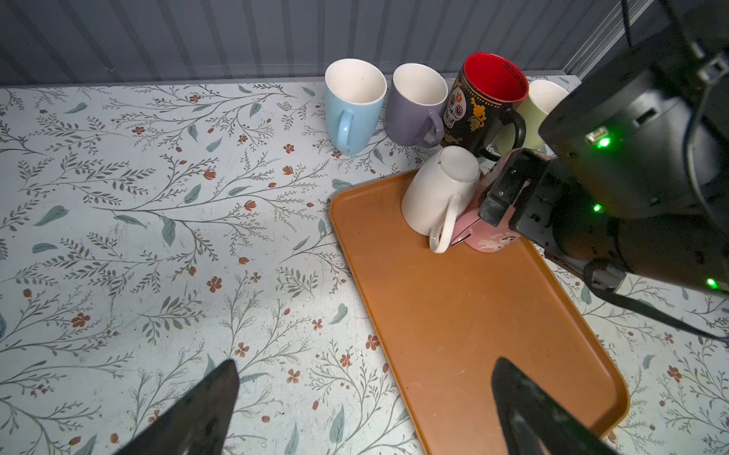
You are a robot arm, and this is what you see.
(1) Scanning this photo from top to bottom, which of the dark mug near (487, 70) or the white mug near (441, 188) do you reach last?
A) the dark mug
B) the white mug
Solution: B)
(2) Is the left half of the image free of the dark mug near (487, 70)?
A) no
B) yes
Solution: B)
